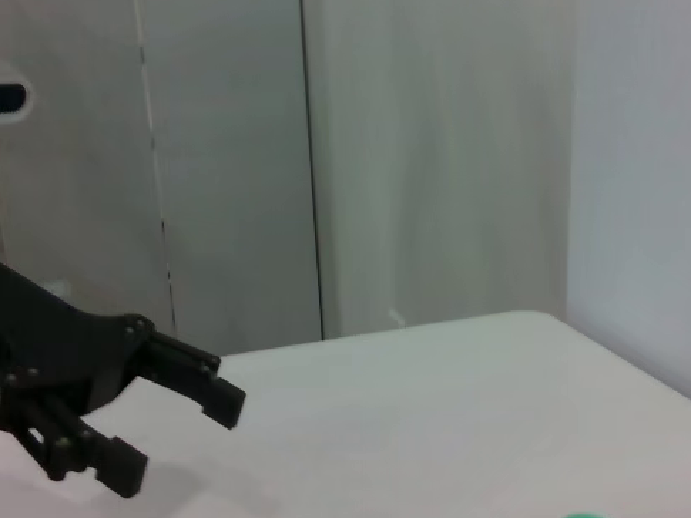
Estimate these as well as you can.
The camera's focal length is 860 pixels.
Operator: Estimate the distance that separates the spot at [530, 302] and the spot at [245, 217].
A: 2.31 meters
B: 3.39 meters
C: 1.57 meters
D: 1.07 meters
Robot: D: 1.07 meters
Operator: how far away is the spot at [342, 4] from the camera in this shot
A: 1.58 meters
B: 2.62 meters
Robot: A: 1.58 meters
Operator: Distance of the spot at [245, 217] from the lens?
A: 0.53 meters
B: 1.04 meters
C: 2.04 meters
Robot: C: 2.04 meters
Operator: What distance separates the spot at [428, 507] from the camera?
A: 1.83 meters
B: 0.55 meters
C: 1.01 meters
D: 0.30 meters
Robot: B: 0.55 meters
